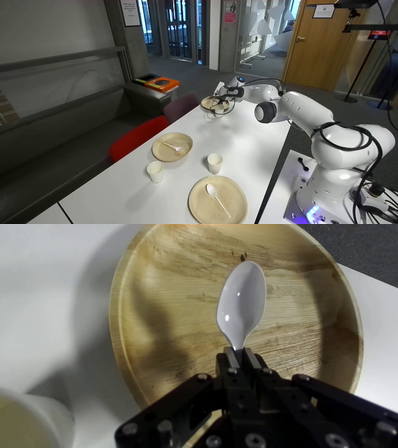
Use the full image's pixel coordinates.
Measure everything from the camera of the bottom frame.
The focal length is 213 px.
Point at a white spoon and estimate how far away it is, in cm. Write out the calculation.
Position in the image: (242, 297)
Endpoints: (228, 341), (257, 263)
Span in the image = √((257 − 228)² + (341 − 263)²) = 83 px
Actual span ≈ 6.3 cm
Distance from the camera = focal length × actual span / span in the image = 213 × 6.3 / 83 = 16.2 cm
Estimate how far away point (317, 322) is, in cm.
24.5
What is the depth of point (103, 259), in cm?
18.6
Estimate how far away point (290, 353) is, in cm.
22.8
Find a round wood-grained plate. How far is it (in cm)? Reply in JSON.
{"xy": [292, 298], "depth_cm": 24.3}
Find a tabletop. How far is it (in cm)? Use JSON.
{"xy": [37, 302], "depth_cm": 16.3}
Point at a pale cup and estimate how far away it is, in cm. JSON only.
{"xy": [60, 423], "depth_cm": 14.5}
